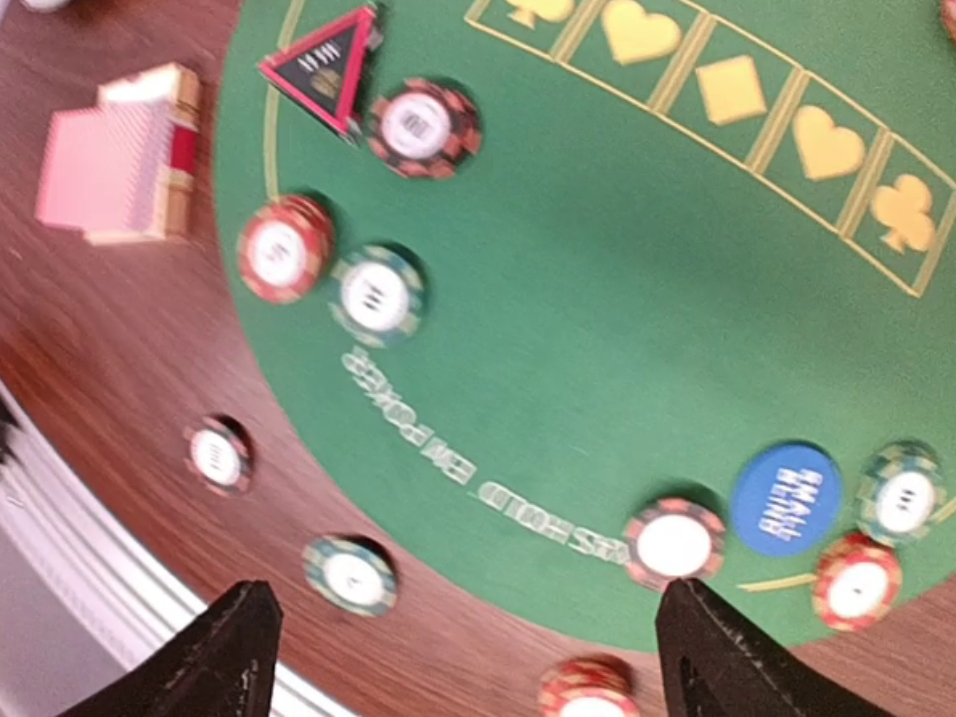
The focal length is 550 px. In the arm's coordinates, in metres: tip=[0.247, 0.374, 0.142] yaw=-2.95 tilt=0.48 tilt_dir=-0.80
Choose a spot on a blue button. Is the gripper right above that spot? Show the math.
Blue button: pixel (784, 503)
Spot straight below the gripper: (553, 457)
Gap right in the image ≈ 0.098 m
Gap up in the image ≈ -0.021 m
Image right, in the arm's axes = (cos(yaw), sin(yaw)) = (cos(-2.95), sin(-2.95)) = (-0.982, -0.190)
Image up, in the arm's axes = (-sin(yaw), cos(yaw)) = (0.190, -0.982)
Move = gap right · image right + gap up · image up = 0.098 · (-0.982, -0.190) + (-0.021) · (0.190, -0.982) = (-0.100, 0.002) m
New position = tip + move = (0.247, 0.374) + (-0.100, 0.002) = (0.147, 0.376) m
Distance to move = √((-0.100)² + 0.002²) = 0.100 m
Lined up (within 0.02 m)? 0.100 ≥ 0.02, so no
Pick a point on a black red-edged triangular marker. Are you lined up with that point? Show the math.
Black red-edged triangular marker: pixel (317, 73)
Spot straight below the gripper: (553, 457)
Gap right in the image ≈ -0.096 m
Gap up in the image ≈ 0.167 m
Image right, in the arm's axes = (cos(yaw), sin(yaw)) = (cos(-2.95), sin(-2.95)) = (-0.982, -0.190)
Image up, in the arm's axes = (-sin(yaw), cos(yaw)) = (0.190, -0.982)
Move = gap right · image right + gap up · image up = -0.096 · (-0.982, -0.190) + 0.167 · (0.190, -0.982) = (0.126, -0.146) m
New position = tip + move = (0.247, 0.374) + (0.126, -0.146) = (0.373, 0.228) m
Distance to move = √(0.126² + (-0.146)²) = 0.193 m
Lined up (within 0.02 m)? 0.193 ≥ 0.02, so no
